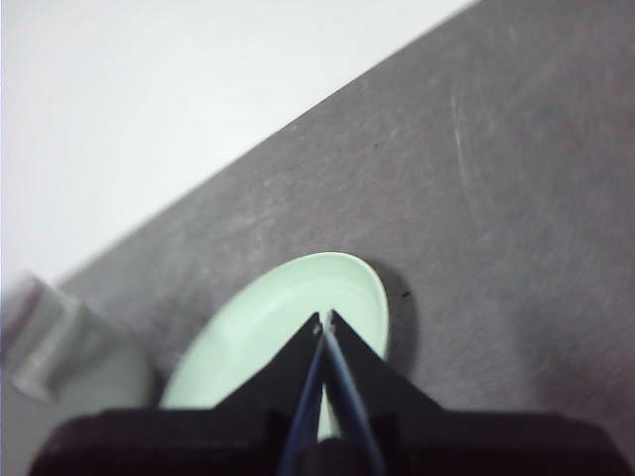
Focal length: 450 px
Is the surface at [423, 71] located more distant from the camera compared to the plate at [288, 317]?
yes
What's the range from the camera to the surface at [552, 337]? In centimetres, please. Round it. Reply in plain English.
In this image, the depth of the surface at [552, 337] is roughly 22 centimetres.
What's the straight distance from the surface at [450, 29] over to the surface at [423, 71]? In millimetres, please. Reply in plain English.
The estimated distance from the surface at [423, 71] to the surface at [450, 29] is 106 millimetres.
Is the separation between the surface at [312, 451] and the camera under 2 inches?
no
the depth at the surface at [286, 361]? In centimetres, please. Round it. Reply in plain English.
From where the picture was taken, the surface at [286, 361] is about 10 centimetres away.
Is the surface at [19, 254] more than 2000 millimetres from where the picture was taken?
no
